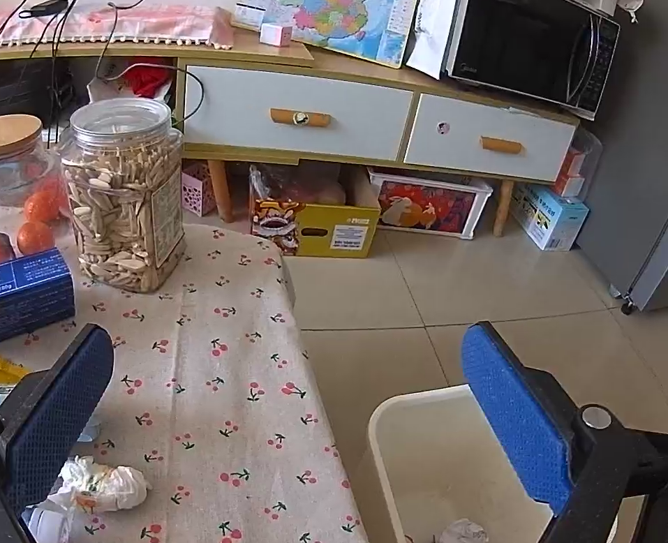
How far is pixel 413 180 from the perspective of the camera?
1.03 meters

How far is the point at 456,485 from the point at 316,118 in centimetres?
71.5

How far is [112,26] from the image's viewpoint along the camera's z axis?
662mm

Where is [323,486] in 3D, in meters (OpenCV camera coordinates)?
(-0.004, 0.146, 0.264)

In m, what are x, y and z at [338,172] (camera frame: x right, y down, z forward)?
(0.013, -0.263, 1.123)

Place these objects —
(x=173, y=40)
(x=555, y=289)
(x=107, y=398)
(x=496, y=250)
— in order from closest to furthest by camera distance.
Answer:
(x=107, y=398) → (x=173, y=40) → (x=555, y=289) → (x=496, y=250)

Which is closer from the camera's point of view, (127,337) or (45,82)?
(127,337)

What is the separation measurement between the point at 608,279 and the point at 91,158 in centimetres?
126.8

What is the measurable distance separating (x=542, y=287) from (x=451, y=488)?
674mm

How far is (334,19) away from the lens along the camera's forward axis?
0.87 metres

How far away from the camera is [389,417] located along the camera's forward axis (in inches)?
15.21

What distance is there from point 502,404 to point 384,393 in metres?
0.65

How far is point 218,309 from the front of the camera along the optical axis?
0.36 metres

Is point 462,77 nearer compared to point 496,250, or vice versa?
point 462,77

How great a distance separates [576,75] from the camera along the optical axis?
2.711ft

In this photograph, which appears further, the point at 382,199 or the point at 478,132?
the point at 382,199

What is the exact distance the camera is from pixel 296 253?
0.95 meters

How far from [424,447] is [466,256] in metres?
0.71

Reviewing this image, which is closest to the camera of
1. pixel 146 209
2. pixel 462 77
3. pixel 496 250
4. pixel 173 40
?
pixel 146 209

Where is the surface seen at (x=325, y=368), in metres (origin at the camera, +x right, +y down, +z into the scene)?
(-0.012, 0.169, 0.740)

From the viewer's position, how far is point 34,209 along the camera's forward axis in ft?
1.04

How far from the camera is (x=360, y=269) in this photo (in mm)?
966

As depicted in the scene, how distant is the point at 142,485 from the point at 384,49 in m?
0.97
